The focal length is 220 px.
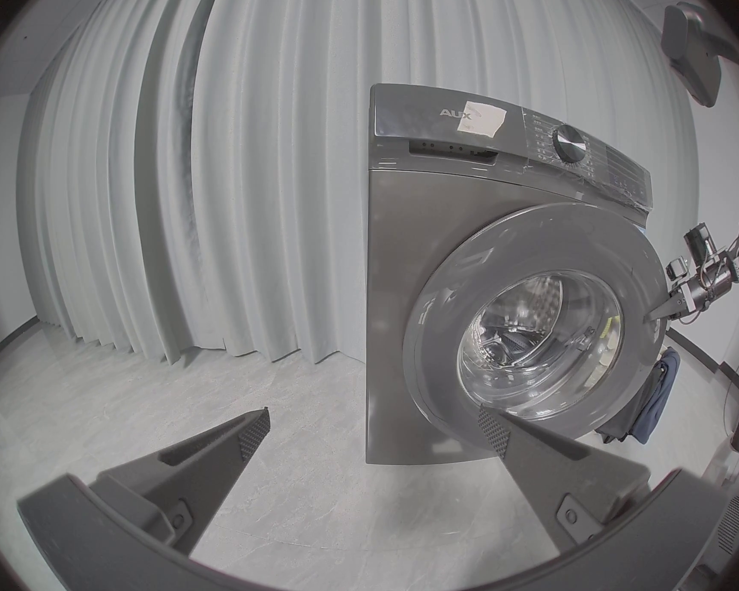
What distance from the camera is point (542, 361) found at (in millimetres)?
411

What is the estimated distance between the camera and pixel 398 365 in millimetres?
376

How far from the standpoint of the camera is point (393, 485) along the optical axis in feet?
1.590

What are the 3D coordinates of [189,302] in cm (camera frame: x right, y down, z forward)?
(-80.9, 2.7, 83.3)

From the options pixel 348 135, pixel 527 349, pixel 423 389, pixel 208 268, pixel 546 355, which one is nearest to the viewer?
pixel 423 389

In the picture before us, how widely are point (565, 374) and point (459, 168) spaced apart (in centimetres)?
45.8

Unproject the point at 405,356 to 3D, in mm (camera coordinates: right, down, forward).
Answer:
(57, 95, 340)

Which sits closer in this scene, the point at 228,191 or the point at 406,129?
the point at 406,129

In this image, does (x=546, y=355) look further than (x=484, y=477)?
No

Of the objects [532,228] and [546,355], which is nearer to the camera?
[532,228]

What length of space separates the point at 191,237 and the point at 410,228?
916 millimetres

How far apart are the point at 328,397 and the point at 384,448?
1.169 ft

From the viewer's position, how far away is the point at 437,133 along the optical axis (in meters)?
0.233

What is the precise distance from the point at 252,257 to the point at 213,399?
58.4cm

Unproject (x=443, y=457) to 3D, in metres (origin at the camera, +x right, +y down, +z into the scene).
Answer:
(0.202, 0.440, 0.505)

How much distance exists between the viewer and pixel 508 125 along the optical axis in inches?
8.85

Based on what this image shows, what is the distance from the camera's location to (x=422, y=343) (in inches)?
12.97

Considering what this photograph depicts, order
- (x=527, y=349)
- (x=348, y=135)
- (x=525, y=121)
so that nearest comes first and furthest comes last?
1. (x=525, y=121)
2. (x=527, y=349)
3. (x=348, y=135)

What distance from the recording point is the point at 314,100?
62.9 cm

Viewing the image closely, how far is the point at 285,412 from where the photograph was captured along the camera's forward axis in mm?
706

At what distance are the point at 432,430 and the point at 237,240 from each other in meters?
0.914

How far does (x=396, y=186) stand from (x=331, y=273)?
64.2 cm

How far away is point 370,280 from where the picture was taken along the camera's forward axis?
0.324 m
